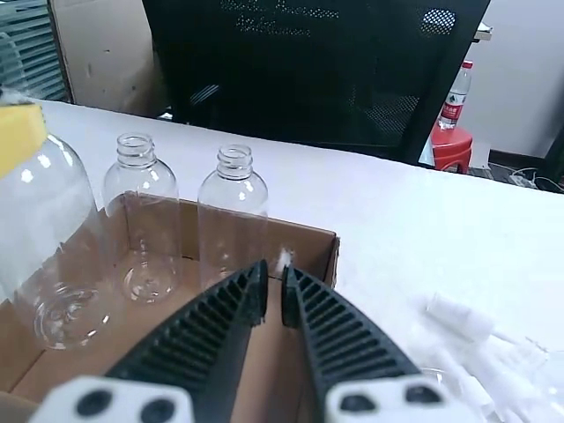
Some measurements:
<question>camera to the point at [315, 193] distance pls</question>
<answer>41.2 centimeters.</answer>
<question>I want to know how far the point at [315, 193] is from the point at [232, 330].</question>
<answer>31.7 centimeters.</answer>
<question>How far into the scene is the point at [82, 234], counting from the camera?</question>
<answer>18.1 centimeters.</answer>
